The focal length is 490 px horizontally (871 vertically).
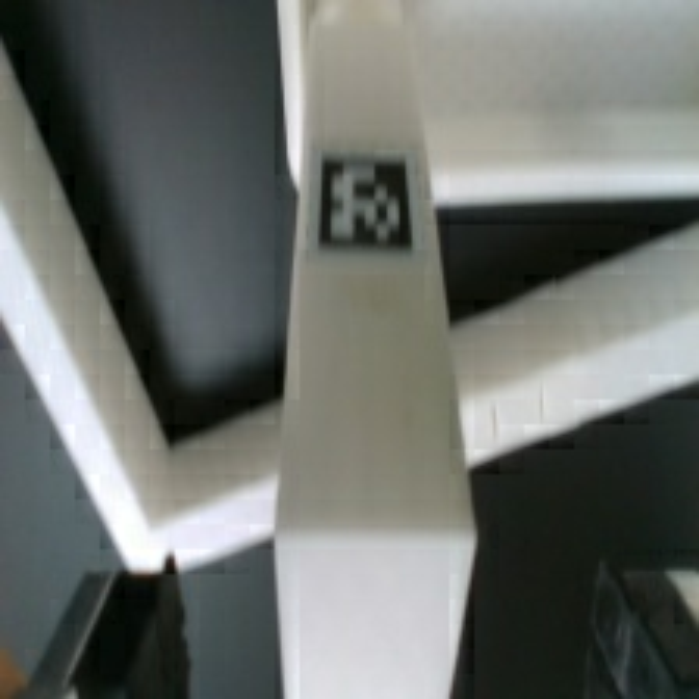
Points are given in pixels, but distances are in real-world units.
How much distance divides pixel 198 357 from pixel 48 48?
0.097 m

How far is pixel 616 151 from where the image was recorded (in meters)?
0.187

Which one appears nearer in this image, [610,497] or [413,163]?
[413,163]

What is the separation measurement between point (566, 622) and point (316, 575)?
0.959 feet

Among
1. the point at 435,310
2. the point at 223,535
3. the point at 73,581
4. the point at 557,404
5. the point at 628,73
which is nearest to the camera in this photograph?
the point at 435,310

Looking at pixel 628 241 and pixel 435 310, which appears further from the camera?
pixel 628 241

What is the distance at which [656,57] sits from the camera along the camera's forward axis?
19.0 centimetres

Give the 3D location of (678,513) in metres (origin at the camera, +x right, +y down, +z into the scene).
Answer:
(0.187, 0.055, 0.285)

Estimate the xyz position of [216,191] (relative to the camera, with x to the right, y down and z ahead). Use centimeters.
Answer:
(-6.0, -3.8, 21.7)

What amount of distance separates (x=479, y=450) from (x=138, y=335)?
167 millimetres

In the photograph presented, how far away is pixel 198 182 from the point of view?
0.215 metres

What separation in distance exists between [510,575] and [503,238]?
0.139m

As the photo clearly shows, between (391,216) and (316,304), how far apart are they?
0.024 meters

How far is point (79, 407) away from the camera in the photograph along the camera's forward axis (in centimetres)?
22.0

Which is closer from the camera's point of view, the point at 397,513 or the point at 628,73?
the point at 397,513

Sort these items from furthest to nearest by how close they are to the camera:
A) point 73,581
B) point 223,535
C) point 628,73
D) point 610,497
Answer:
1. point 73,581
2. point 610,497
3. point 223,535
4. point 628,73

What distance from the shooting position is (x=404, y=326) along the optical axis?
0.097m

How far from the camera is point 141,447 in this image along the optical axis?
248mm

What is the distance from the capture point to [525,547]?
0.296 m

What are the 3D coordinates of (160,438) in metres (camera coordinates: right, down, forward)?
(-0.103, 0.028, 0.262)

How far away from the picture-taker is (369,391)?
0.089 metres

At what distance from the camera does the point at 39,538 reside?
0.297 m

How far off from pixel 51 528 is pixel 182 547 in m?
0.100
